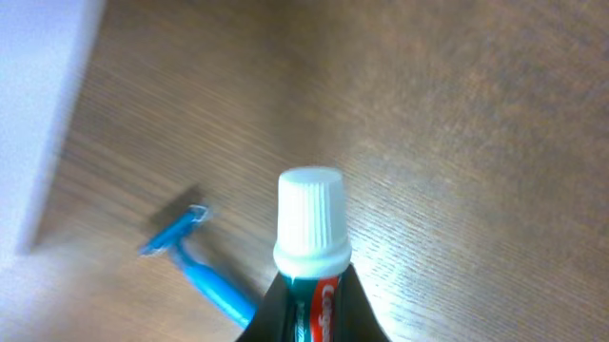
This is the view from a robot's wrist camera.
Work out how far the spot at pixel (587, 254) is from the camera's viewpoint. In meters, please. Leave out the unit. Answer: 0.157
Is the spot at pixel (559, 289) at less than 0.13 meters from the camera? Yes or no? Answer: No
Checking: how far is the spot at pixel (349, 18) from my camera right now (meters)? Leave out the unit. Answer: 0.129
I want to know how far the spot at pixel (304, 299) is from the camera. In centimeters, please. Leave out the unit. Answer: 7.7
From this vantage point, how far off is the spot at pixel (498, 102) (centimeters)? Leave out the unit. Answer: 13.6
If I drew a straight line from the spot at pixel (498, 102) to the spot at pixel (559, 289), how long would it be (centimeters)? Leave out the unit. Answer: 11.2
